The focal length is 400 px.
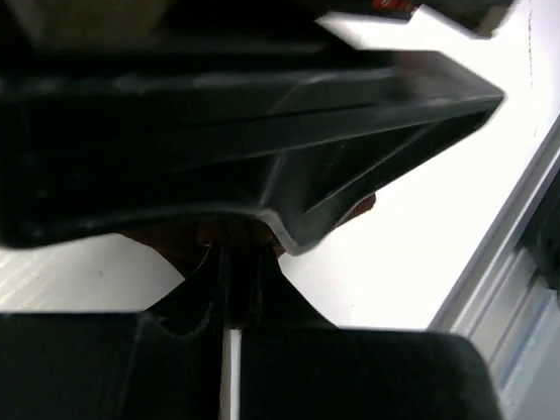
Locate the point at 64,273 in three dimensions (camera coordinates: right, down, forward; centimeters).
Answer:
(-7.7, 2.2, 13.7)

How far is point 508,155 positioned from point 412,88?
0.237 metres

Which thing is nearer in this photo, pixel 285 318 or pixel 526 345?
pixel 285 318

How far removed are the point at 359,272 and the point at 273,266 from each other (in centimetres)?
10.1

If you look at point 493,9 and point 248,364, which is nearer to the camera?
point 248,364

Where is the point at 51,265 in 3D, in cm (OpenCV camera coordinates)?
(-8.0, 1.9, 13.5)

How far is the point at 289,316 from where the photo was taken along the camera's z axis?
0.079 m

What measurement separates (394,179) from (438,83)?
0.042m

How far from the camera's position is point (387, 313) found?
215mm

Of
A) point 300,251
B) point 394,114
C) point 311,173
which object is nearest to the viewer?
point 394,114

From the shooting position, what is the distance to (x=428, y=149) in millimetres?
101

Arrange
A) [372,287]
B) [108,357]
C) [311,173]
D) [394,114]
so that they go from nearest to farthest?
1. [108,357]
2. [394,114]
3. [311,173]
4. [372,287]

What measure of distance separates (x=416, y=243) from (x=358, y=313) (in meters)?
0.054

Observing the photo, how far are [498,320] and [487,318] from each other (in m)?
0.012

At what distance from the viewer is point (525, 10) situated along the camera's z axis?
272 mm

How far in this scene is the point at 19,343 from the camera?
32 mm

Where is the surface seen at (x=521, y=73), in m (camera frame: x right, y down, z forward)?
(0.164, -0.093, 0.271)

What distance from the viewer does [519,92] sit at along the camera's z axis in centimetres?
27.0

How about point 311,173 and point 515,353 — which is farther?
point 515,353

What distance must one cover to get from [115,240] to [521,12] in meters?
0.296

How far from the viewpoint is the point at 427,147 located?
0.331 ft

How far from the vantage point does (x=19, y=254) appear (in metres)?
0.130

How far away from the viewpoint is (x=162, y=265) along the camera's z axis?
15.4cm
